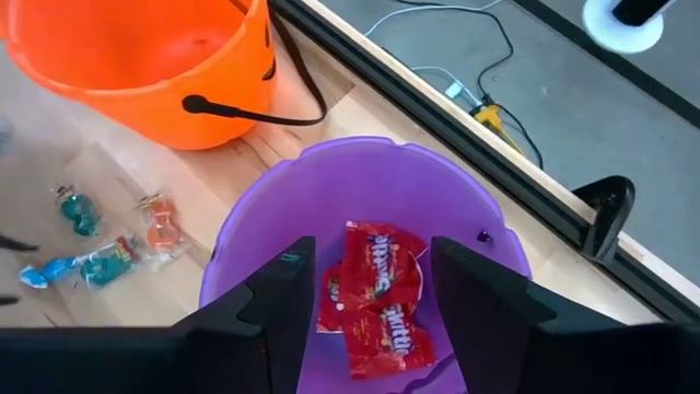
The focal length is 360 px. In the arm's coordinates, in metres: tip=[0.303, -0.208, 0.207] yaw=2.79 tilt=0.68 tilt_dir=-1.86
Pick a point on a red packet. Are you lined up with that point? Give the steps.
Red packet: pixel (380, 271)
Spot straight below the gripper: (373, 288)
Error right in the image ≈ 0.005 m
Error up in the image ≈ 0.012 m
Image right, in the arm's axes = (cos(yaw), sin(yaw)) = (cos(2.79), sin(2.79)) = (-0.939, 0.344)
Image up, in the arm's axes = (-sin(yaw), cos(yaw)) = (-0.344, -0.939)
Move = error right * image right + error up * image up = 0.005 * (-0.939, 0.344) + 0.012 * (-0.344, -0.939) = (-0.009, -0.010) m
Goal = tip + move = (0.303, -0.208) + (-0.009, -0.010) = (0.294, -0.218) m
Distance to move = sqrt((-0.009)^2 + (-0.010)^2) = 0.013 m
Lined up (within 0.02 m)? 0.013 < 0.02, so yes
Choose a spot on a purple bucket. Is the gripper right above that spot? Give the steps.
Purple bucket: pixel (363, 178)
Spot straight below the gripper: (373, 288)
Error right in the image ≈ -0.007 m
Error up in the image ≈ 0.068 m
Image right, in the arm's axes = (cos(yaw), sin(yaw)) = (cos(2.79), sin(2.79)) = (-0.939, 0.344)
Image up, in the arm's axes = (-sin(yaw), cos(yaw)) = (-0.344, -0.939)
Move = error right * image right + error up * image up = -0.007 * (-0.939, 0.344) + 0.068 * (-0.344, -0.939) = (-0.017, -0.066) m
Goal = tip + move = (0.303, -0.208) + (-0.017, -0.066) = (0.286, -0.274) m
Distance to move = sqrt((-0.017)^2 + (-0.066)^2) = 0.068 m
Lined up (within 0.02 m)? 0.068 >= 0.02, so no
